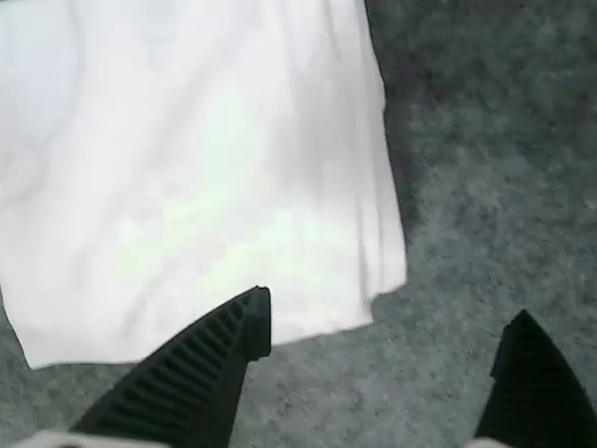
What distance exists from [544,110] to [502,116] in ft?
0.05

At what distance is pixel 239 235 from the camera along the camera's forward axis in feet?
0.58

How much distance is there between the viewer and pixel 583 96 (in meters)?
0.16

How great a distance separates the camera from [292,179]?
0.17 metres

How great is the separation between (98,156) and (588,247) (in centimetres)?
19.1

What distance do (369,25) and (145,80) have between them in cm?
8.5

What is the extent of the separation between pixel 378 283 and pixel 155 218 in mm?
90

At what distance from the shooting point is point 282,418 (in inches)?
8.33

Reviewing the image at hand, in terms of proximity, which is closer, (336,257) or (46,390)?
(336,257)

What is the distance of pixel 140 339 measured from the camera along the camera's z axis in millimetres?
193

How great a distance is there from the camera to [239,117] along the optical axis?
166mm

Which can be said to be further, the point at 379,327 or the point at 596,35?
the point at 379,327

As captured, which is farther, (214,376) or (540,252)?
(540,252)

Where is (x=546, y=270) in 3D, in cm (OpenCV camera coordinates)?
(9.6, 1.8, 17.7)

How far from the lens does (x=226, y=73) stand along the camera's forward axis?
165 millimetres

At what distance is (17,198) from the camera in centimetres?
18.8

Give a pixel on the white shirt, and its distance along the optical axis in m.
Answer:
(171,166), 0.175 m

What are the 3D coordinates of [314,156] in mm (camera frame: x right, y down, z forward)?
(6, -24, 164)
